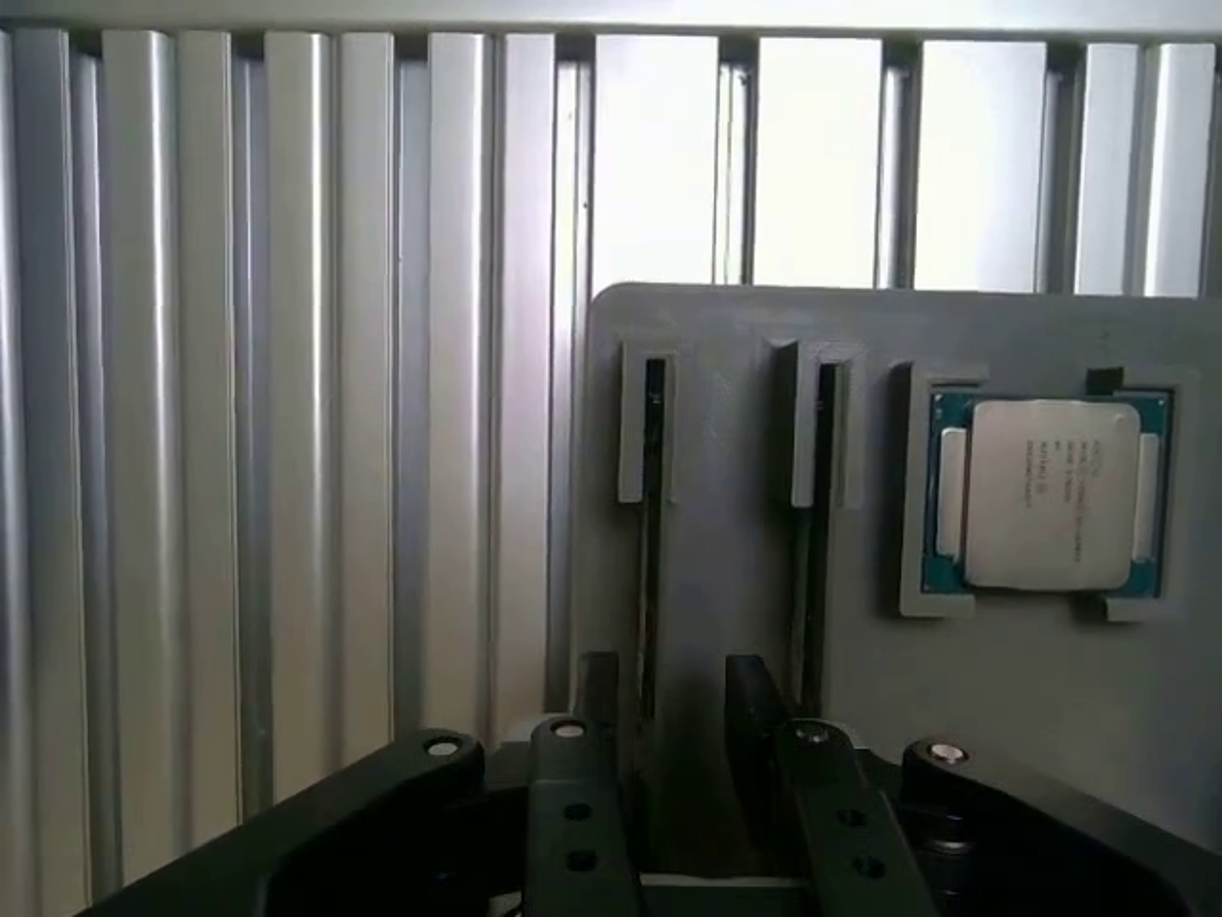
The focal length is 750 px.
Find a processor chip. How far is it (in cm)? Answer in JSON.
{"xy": [1051, 463], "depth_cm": 16.5}
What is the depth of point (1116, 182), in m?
0.18
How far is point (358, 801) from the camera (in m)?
0.09
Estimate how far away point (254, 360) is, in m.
0.19
